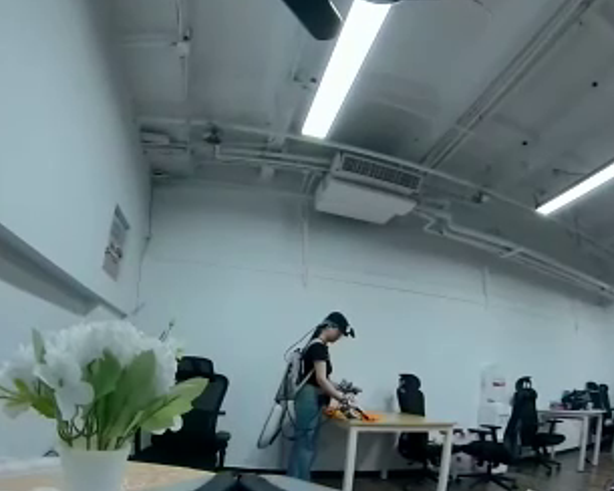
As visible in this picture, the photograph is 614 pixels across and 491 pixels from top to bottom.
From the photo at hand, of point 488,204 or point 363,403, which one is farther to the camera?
point 488,204

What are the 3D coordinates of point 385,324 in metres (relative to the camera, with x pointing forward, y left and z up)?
(3.515, -0.937, -0.891)

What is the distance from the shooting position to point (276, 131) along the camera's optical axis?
2866 millimetres

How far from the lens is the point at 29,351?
0.124 m

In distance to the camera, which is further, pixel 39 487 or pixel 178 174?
pixel 178 174

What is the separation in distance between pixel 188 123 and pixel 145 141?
53.9cm

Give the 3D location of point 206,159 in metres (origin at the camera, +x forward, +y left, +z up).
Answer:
(3.374, 1.095, 1.007)

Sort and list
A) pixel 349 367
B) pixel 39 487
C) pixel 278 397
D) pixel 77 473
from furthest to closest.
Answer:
1. pixel 349 367
2. pixel 278 397
3. pixel 39 487
4. pixel 77 473

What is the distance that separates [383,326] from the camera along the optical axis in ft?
11.472

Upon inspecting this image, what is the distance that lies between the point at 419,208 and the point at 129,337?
12.317 ft

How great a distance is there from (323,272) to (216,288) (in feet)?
4.016

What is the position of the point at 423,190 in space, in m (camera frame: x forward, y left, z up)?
(3.728, -1.377, 0.675)

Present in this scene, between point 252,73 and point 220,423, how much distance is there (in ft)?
10.750

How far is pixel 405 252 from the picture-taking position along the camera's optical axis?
3.956 metres

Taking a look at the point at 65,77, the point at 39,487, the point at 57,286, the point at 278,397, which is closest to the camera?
the point at 39,487

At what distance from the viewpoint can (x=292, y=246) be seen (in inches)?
139.81

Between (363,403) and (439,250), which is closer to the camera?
(363,403)

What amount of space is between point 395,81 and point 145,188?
2.680 m

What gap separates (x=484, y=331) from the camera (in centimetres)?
390.7

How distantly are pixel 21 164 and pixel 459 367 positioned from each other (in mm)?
4531

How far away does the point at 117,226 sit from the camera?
2.317 metres

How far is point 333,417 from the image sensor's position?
90.19 inches

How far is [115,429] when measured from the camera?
15.7cm
